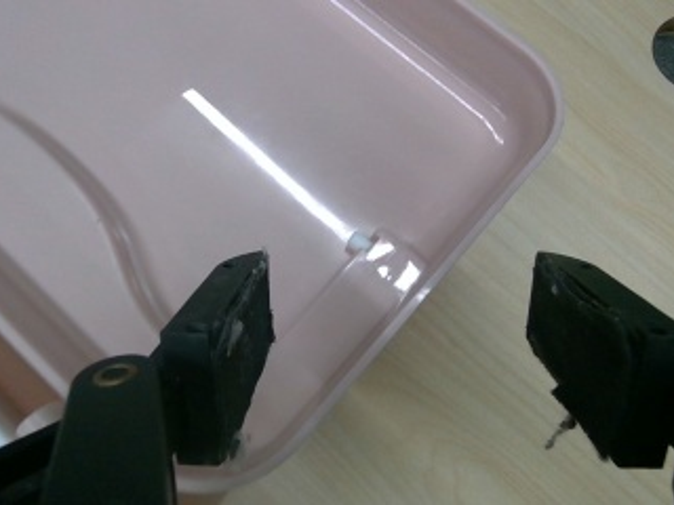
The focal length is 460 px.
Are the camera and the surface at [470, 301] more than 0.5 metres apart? No.
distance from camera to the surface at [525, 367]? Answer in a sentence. It's 0.219 metres away.
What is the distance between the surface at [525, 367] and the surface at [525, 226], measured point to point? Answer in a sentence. It's about 0.071 metres.
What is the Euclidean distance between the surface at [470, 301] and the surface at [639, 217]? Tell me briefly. Close to 0.100 metres.
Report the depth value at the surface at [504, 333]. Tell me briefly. 0.222 metres or so.
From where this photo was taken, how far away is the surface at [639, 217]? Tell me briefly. Approximately 0.230 metres.
